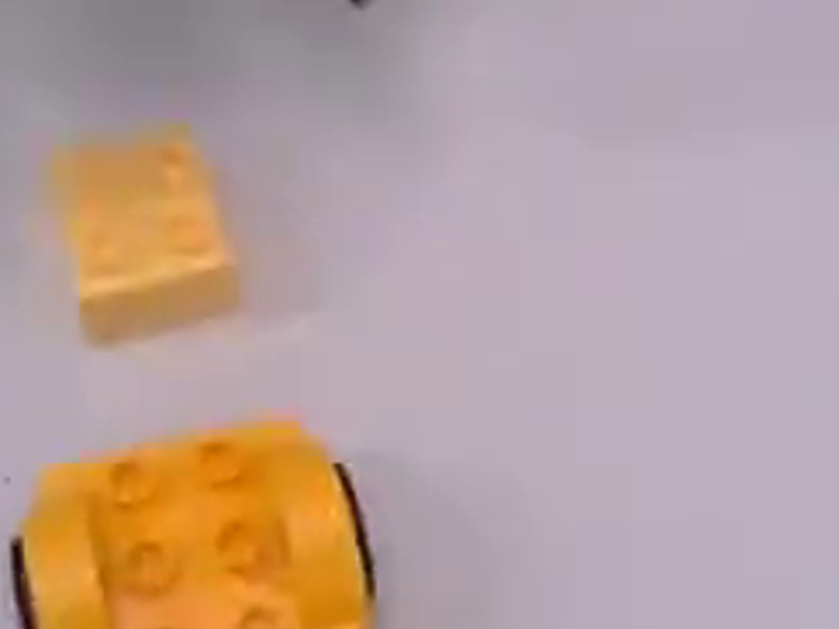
(1) Would the block at (136, 198) go between two walls 80 millimetres apart?
[A] Yes [B] No
Solution: [A]
(2) Distance of the block at (136, 198) from the lens?
[A] 279 millimetres [B] 2836 millimetres [C] 605 millimetres [D] 1310 millimetres
Solution: [A]
